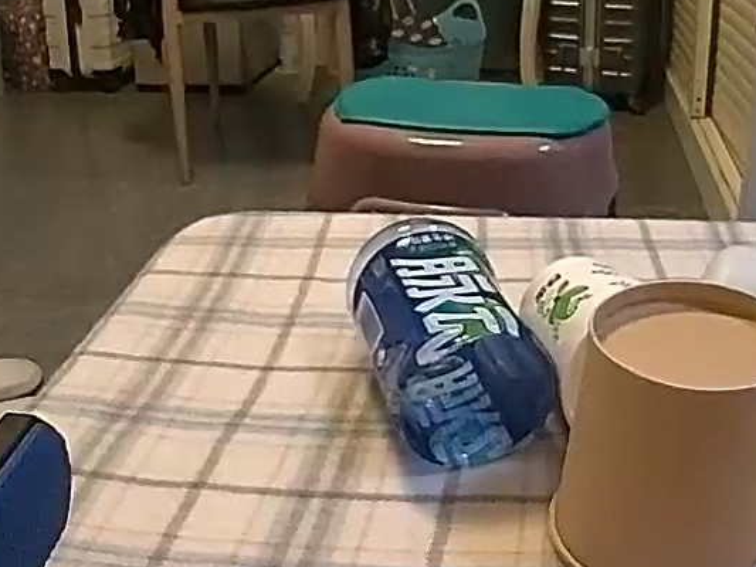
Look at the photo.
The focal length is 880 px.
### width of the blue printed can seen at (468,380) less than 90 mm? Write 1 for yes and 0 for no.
1

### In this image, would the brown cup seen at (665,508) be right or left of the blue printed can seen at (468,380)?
right

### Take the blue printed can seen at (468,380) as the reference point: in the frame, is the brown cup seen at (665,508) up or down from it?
down

